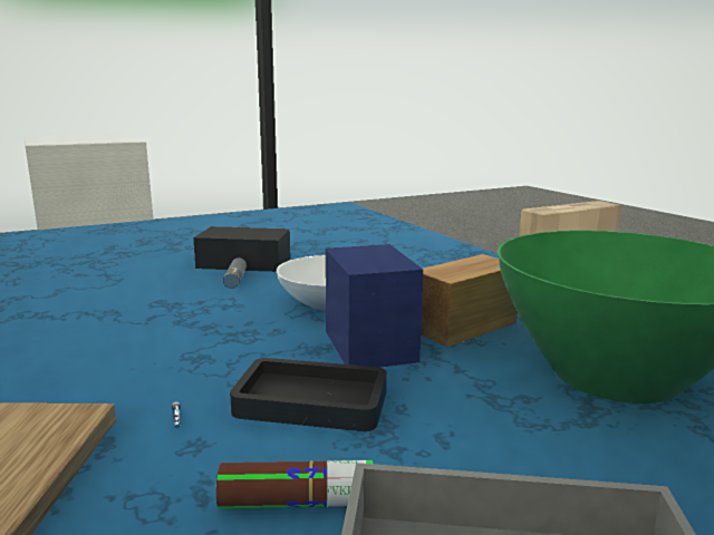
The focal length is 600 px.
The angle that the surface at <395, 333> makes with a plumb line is 0 degrees.
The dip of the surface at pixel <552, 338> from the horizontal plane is 60 degrees.
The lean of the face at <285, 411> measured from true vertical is 0 degrees.
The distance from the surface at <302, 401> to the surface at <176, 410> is 0.069 metres.
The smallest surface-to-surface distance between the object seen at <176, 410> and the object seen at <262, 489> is 0.059 metres.
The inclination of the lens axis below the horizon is 17 degrees.
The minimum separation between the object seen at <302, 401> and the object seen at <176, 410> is 0.026 metres.
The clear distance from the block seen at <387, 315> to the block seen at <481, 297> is 0.013 metres.
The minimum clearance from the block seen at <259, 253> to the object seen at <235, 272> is 0.004 metres.
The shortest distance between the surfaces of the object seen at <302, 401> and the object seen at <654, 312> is 0.086 metres.
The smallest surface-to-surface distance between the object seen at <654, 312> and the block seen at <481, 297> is 0.022 metres.
